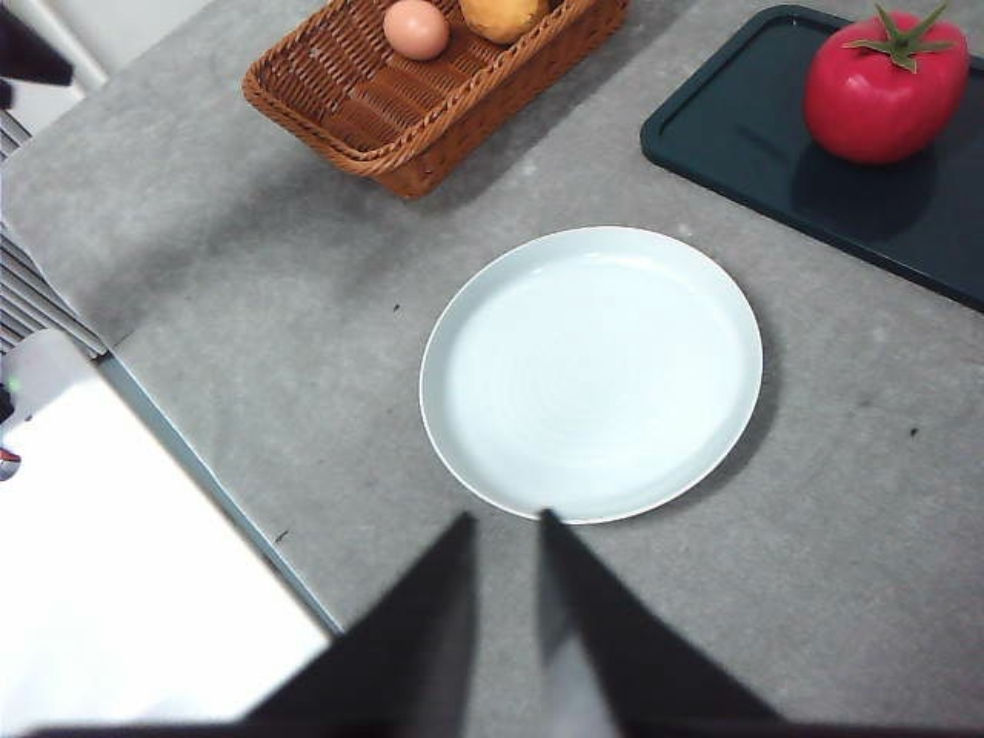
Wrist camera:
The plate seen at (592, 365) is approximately 18 centimeters in width.
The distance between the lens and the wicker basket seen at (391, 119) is 55 centimeters.
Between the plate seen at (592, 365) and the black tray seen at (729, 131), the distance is 19 centimeters.
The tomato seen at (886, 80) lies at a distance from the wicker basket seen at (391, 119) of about 35 centimeters.
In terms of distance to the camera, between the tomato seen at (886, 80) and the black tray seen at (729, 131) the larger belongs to the black tray.
